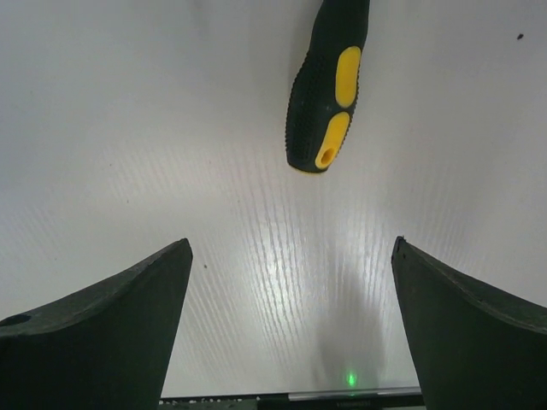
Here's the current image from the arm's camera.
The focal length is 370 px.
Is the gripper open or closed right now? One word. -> Open
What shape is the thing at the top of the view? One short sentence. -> It's long and rounded, with a slight bulge toward its near end.
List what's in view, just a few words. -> Black and yellow tool handle, pale tabletop, two dark gripper fingers, small green light
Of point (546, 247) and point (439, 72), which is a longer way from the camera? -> point (546, 247)
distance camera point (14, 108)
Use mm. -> 190
